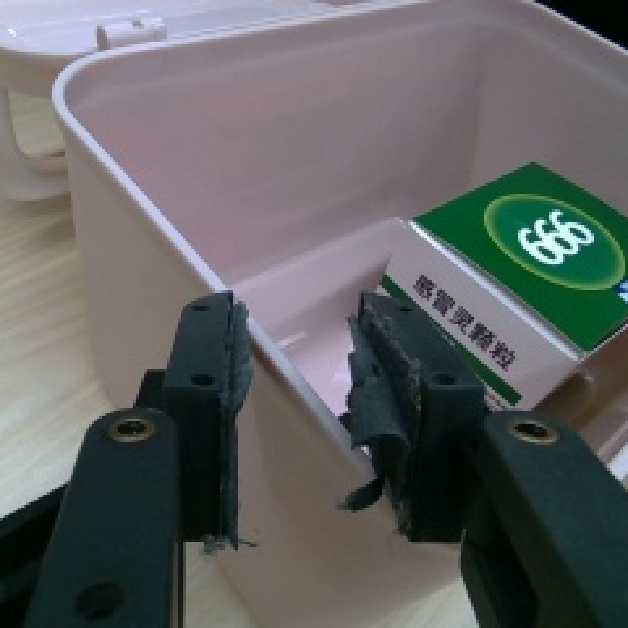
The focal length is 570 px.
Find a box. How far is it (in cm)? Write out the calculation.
Location: (524, 265)
Opposite edges: (459, 196), (598, 345)
Apparent size = √((598 − 459)² + (345 − 196)²) = 204 px
True size ≈ 7.3 cm
Distance from the camera = focal length × true size / apparent size = 570 × 7.3 / 204 = 20.4 cm
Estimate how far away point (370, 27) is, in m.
0.21
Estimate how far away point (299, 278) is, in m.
0.28
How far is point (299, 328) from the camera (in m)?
0.26
